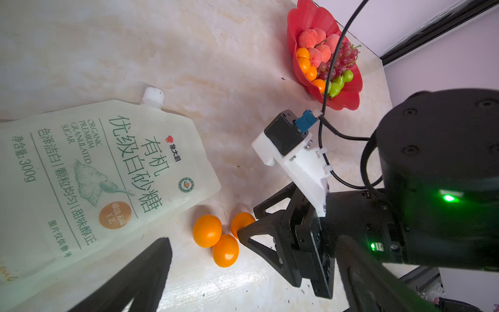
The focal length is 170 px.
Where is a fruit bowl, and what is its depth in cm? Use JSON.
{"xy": [309, 16], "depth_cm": 40.7}
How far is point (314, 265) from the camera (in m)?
0.139
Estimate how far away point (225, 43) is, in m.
0.301
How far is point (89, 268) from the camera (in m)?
0.159
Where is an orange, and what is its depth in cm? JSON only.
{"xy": [207, 232], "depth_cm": 19.2}
